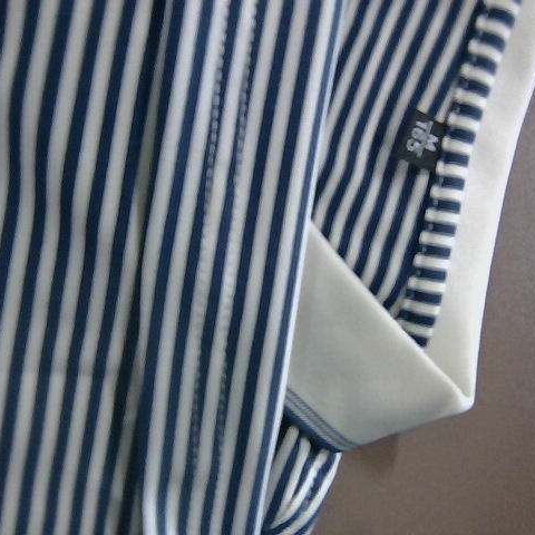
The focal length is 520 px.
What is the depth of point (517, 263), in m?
0.17
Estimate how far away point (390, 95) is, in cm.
14.2
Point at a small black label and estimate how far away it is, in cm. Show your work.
Pixel: (418, 147)
Edge pixels: (411, 164), (430, 117)
Size in pixels = √((430 - 411)² + (164 - 117)²) = 51 px
True size ≈ 1.4 cm
Depth = focal length × true size / size in pixels = 520 × 1.4 / 51 = 14.3 cm
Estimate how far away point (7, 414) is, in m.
0.12
